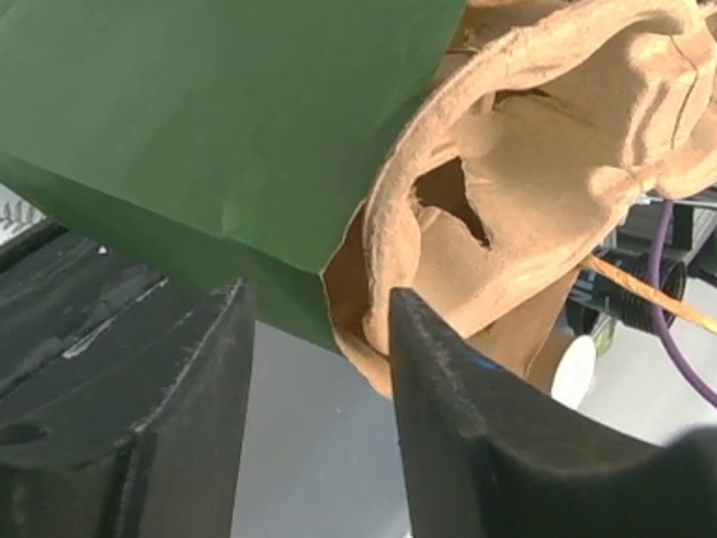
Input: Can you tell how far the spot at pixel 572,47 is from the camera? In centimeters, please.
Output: Roughly 16.0 cm
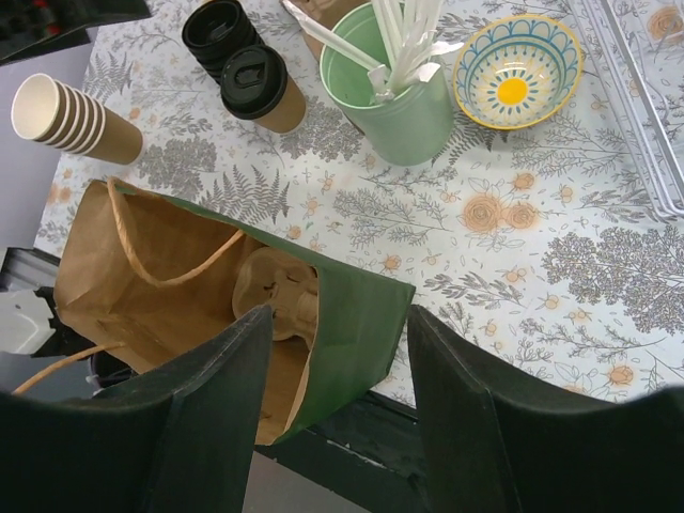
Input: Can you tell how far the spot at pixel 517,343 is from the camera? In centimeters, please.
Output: Roughly 44.8 cm
